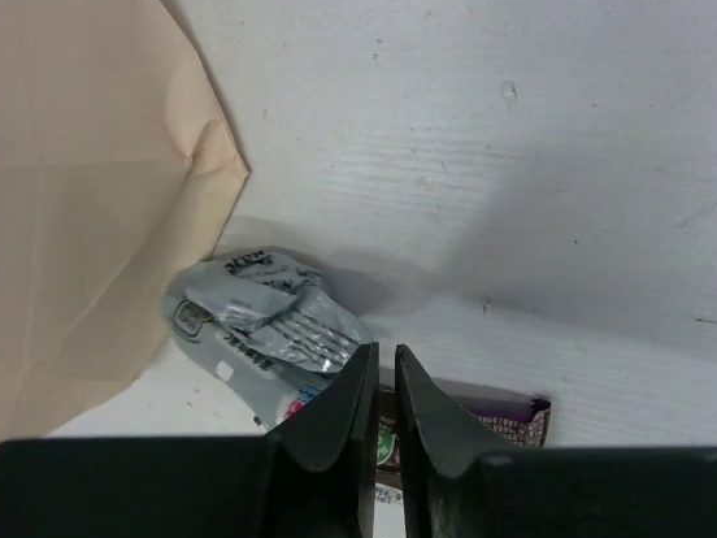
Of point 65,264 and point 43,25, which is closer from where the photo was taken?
point 43,25

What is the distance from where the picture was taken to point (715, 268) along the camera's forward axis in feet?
0.41

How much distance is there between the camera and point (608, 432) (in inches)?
6.34

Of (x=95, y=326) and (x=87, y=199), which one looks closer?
(x=87, y=199)

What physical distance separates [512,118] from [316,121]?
6.0cm

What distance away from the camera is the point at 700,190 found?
118 millimetres

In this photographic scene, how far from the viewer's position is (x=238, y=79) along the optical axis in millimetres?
165

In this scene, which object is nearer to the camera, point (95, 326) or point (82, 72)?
point (82, 72)

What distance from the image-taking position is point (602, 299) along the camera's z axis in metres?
0.14

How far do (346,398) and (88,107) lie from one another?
0.345ft

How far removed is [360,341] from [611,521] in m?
0.14

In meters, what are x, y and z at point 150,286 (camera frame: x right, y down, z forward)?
(-0.079, 0.007, 0.199)

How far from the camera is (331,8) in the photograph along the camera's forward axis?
0.14 meters

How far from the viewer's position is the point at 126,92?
0.491ft

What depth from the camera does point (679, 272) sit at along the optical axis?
5.05 inches

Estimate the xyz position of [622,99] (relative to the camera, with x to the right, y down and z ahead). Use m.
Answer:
(0.062, -0.040, 0.117)

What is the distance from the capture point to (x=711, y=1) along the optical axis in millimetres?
102

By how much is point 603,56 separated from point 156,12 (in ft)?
0.41

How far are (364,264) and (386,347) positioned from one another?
0.113 feet

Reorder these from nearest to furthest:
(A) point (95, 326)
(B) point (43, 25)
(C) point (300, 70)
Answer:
(B) point (43, 25) → (C) point (300, 70) → (A) point (95, 326)

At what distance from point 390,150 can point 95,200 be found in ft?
0.28

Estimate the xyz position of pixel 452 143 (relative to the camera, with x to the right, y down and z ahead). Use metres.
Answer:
(0.026, -0.035, 0.142)

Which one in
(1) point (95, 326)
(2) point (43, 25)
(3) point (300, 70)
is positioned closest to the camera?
(2) point (43, 25)
